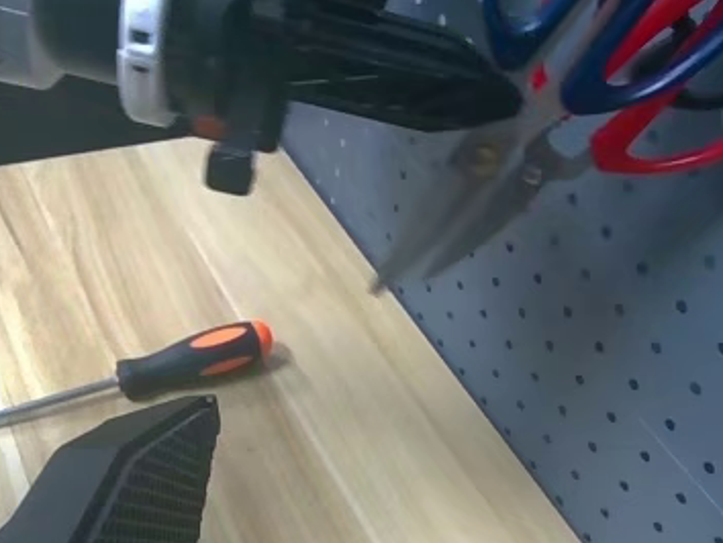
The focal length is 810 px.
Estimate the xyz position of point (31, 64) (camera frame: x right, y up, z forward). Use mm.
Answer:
(-93, 58, 237)

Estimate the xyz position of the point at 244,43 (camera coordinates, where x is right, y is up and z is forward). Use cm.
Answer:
(-3.2, 6.2, 22.8)

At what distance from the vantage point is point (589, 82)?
238 millimetres

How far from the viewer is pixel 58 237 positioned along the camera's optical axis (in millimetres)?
519

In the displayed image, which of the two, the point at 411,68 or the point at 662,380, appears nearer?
the point at 411,68

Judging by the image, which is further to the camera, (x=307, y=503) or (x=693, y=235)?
(x=307, y=503)

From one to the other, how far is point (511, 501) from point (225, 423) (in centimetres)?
15.6

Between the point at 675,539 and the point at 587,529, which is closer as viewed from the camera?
the point at 675,539

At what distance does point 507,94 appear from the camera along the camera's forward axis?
248 mm

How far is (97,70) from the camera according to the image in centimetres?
24.4

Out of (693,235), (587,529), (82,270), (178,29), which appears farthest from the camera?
(82,270)

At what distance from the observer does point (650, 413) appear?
339 millimetres

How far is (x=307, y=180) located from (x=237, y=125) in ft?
1.18

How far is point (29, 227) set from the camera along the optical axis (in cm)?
52.2

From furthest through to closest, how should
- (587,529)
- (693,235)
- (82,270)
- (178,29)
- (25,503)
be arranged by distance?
(82,270), (587,529), (693,235), (178,29), (25,503)

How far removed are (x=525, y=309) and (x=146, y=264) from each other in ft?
0.80

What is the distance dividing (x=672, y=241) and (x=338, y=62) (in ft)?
0.50

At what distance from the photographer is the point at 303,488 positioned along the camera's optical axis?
40.1cm

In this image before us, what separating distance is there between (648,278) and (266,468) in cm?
20.9

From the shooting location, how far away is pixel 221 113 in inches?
9.44

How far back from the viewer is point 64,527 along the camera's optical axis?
0.224 ft

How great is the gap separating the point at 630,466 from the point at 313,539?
0.500 ft

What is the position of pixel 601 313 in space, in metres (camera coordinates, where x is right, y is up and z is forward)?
(0.106, -0.019, 0.353)
